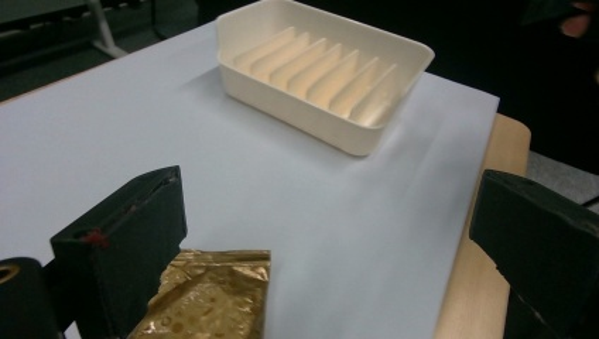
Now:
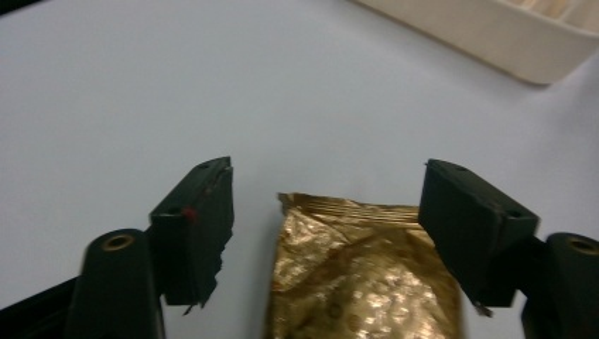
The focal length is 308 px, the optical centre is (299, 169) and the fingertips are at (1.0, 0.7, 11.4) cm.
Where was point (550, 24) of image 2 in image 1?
[341, 119]
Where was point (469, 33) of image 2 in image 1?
[308, 123]
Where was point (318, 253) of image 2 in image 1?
[165, 288]
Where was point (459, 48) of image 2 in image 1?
[307, 132]
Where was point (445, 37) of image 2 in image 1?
[297, 125]
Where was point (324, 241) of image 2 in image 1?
[173, 279]
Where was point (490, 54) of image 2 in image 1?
[325, 136]
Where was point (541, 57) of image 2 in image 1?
[349, 139]
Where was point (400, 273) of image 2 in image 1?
[218, 295]
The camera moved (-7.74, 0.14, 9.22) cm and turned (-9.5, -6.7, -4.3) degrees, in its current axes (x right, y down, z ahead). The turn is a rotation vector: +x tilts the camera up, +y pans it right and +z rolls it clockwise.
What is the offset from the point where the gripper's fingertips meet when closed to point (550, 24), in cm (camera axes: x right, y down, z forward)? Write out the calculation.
Same point in image 1: (341, 119)
Lens distortion: small
Corrected for the turn = (341, 119) rotated by (9.5, 6.7, 4.3) degrees = (387, 68)
Shift in x = 387 - 550 = -163 px
Pixels from centre = 387 - 299 = 88 px
Depth = (focal length * move right - pixels from centre * move ahead) / shift = (308 * (-7.74) - 88 * 9.22) / (-163) = (-2383.92 - 811.36) / (-163) = -3195.28 / (-163) = 19.6 cm
Right of the camera = (x - centre x) * depth / focal length = (550 - 299) * 19.6 / 308 = 16.0 cm
Down from the camera = (y - centre y) * depth / focal length = (24 - 169) * 19.6 / 308 = -9.2 cm
From the fingertips = (right, down, depth) - fingertips = (16.0, -9.2, 19.6) - (1.0, 0.7, 11.4) = (15.0, -9.9, 8.2) cm
Between the fingers? no
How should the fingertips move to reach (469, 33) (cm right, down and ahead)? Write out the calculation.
Same point in image 1: (308, 123)
Lens distortion: small
Corrected for the turn = (308, 123) rotated by (9.5, 6.7, 4.3) degrees = (351, 70)
Shift in x = 351 - 469 = -118 px
Pixels from centre = 351 - 299 = 52 px
Depth = (focal length * move right - pixels from centre * move ahead) / shift = (308 * (-7.74) - 52 * 9.22) / (-118) = (-2383.92 - 479.44) / (-118) = -2863.36 / (-118) = 24.3 cm
Right of the camera ~ 13.6 cm
Down from the camera ~ -10.9 cm
From the fingertips = (right, down, depth) - fingertips = (13.6, -10.9, 24.3) - (1.0, 0.7, 11.4) = (12.6, -11.6, 12.9) cm
Between the fingers? no
